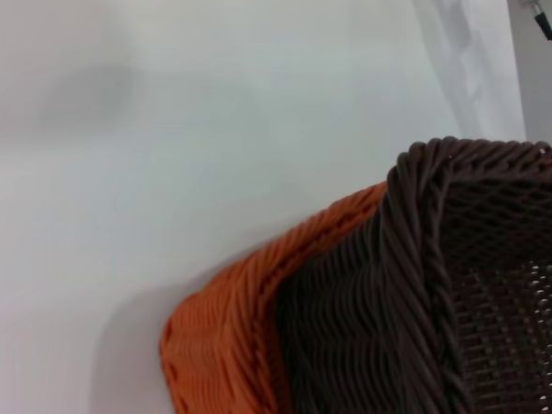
distance between the surface at <284, 203> and the surface at <106, 48> (cm) = 14.4
distance the surface at <253, 333> to the surface at <527, 118> (cm) = 59.2
estimated depth of the surface at <253, 333> (cm) = 20.8
